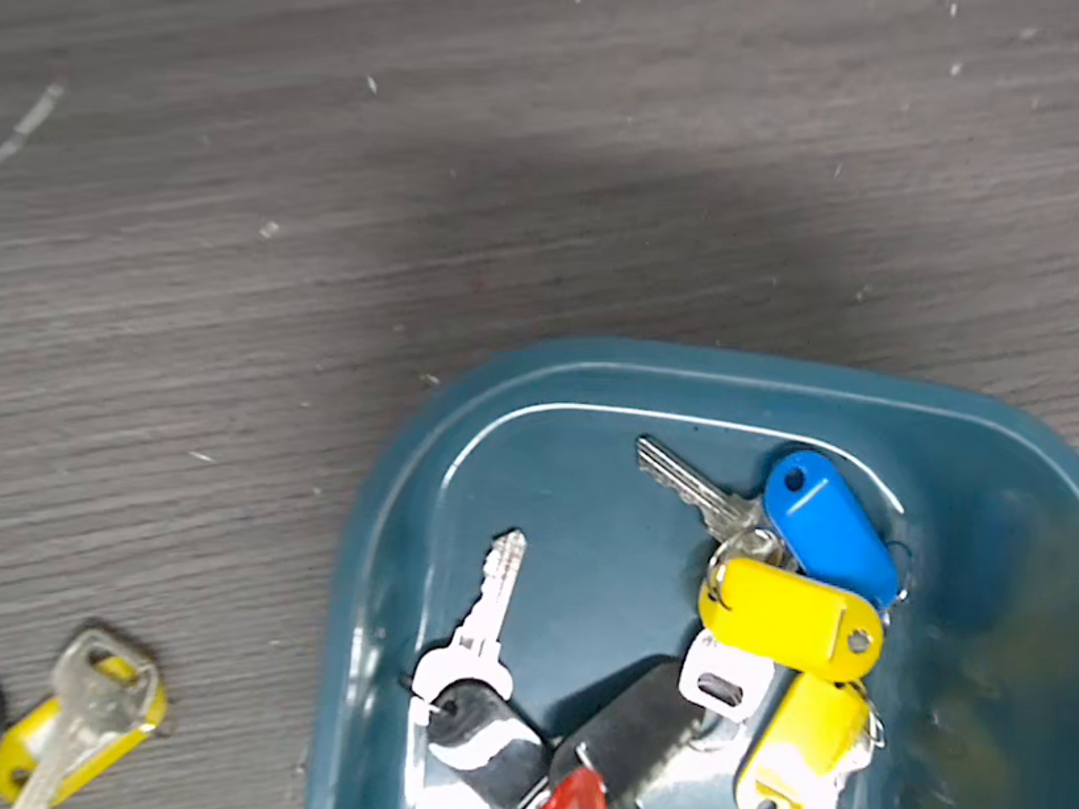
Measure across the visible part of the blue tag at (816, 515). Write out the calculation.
Actual span ≈ 4.5 cm
Edges: (781, 459), (875, 607)
Span in the image = √((875 − 781)² + (607 − 459)²) = 175 px
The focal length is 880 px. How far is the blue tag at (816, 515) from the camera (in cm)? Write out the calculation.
Distance = focal length × actual span / span in the image = 880 × 4.5 / 175 = 22.6 cm
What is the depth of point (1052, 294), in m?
0.240
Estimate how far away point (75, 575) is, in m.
0.226
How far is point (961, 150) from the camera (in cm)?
23.4
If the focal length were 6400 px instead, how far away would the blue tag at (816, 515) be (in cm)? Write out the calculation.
Distance = focal length × actual span / span in the image = 6400 × 4.5 / 175 = 164.6 cm
